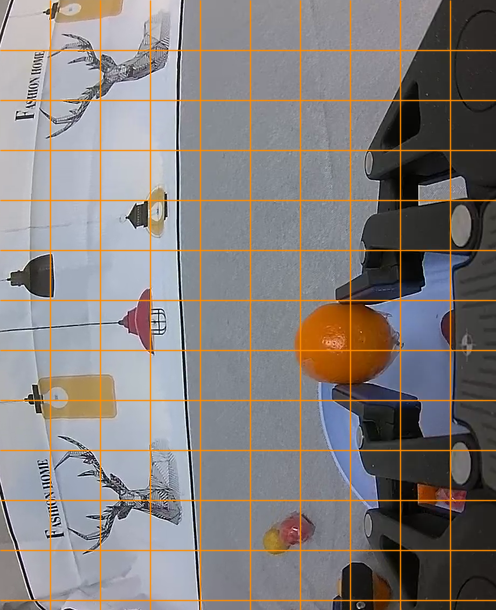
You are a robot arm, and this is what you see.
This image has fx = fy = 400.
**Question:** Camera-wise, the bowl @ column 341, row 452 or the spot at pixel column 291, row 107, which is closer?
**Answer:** the bowl @ column 341, row 452

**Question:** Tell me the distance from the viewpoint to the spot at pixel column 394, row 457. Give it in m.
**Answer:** 0.078 m

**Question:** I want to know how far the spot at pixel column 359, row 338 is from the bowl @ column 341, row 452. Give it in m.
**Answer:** 0.184 m

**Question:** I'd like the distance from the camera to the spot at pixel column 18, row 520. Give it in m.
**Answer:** 0.464 m

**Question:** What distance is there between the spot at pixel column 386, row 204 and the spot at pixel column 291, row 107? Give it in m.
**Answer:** 0.284 m

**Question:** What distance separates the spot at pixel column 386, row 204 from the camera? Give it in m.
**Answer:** 0.094 m

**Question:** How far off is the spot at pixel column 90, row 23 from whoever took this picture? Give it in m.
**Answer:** 0.490 m

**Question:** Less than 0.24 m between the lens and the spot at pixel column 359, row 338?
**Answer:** yes

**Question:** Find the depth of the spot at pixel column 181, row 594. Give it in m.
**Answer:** 0.475 m

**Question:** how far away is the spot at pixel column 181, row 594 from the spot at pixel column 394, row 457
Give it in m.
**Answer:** 0.572 m

